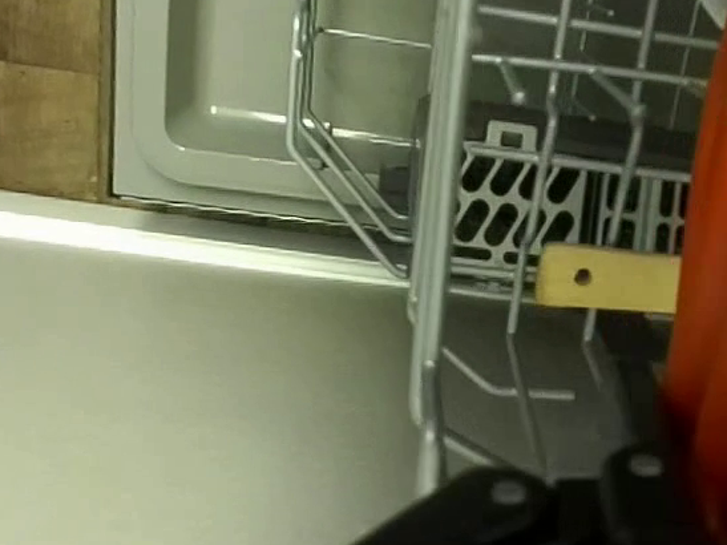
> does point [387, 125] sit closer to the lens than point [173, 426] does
No
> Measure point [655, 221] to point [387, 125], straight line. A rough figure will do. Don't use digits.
Thirty-six centimetres
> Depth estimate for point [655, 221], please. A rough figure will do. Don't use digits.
Thirty-eight centimetres
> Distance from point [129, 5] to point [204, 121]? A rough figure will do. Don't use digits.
Nine centimetres
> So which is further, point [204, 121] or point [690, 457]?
Point [204, 121]
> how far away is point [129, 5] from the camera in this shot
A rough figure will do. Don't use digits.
Seventy centimetres
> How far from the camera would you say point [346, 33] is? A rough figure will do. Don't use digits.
Sixty-nine centimetres
